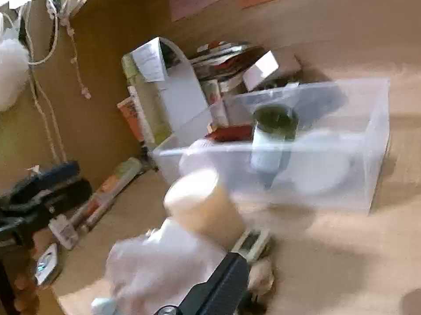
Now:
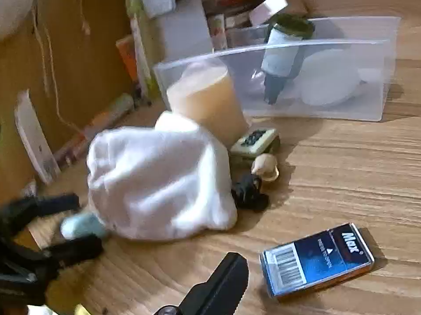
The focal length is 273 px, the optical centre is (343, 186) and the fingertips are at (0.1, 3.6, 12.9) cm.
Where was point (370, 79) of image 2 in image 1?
[360, 161]
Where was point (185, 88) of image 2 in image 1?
[182, 198]
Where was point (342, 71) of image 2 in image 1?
[329, 160]
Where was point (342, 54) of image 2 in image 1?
[328, 146]
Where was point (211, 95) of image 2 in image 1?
[205, 207]
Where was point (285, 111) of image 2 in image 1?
[280, 197]
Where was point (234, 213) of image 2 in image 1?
out of view
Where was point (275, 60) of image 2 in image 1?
[263, 157]
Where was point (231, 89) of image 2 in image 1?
[224, 196]
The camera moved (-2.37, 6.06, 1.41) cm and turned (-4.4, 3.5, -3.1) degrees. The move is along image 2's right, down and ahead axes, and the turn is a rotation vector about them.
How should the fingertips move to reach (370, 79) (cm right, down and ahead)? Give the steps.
Same point in image 1: (360, 161)
Lens distortion: too large to triangulate
Depth by eye ≈ 20.3 cm
Right of the camera ≈ 2.1 cm
Down from the camera ≈ -8.5 cm
From the fingertips = (right, down, depth) - fingertips = (2.1, -8.5, 20.3) - (0.1, 3.6, 12.9) = (2.0, -12.1, 7.4) cm
Between the fingers? no
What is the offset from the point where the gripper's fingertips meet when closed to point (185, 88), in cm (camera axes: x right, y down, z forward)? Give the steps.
Same point in image 1: (182, 198)
Lens distortion: too large to triangulate
Depth by eye ≈ 17.0 cm
Right of the camera ≈ -11.8 cm
Down from the camera ≈ -7.3 cm
From the fingertips = (right, down, depth) - fingertips = (-11.8, -7.3, 17.0) - (0.1, 3.6, 12.9) = (-11.9, -10.9, 4.1) cm
Between the fingers? no
